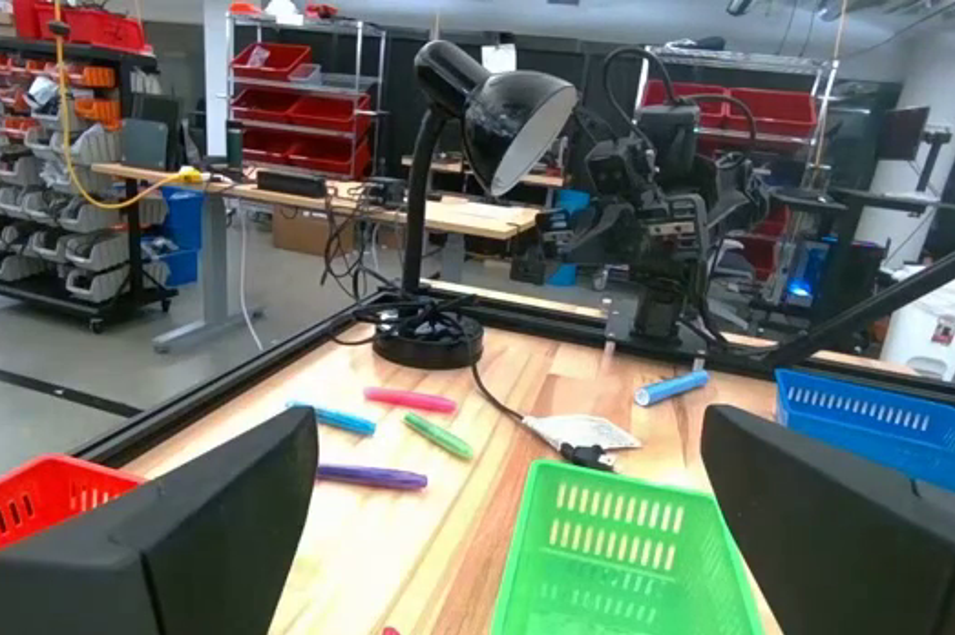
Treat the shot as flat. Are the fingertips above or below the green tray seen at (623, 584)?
The fingertips appear above the green tray seen at (623, 584) in the shot.
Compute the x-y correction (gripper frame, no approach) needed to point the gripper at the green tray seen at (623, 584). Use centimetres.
Move 8.5cm to the right and 20.7cm down.
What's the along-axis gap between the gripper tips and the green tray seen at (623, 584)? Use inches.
Looks like 7.2in.
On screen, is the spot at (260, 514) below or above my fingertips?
In the camera image, the spot at (260, 514) is below the fingertips.
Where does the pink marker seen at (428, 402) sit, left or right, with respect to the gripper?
Left, no doubt.
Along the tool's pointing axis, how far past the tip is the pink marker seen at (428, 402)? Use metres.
0.394m in the pointing direction.
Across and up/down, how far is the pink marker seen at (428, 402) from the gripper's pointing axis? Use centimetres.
Go 4.4cm to the left and 19.0cm down.
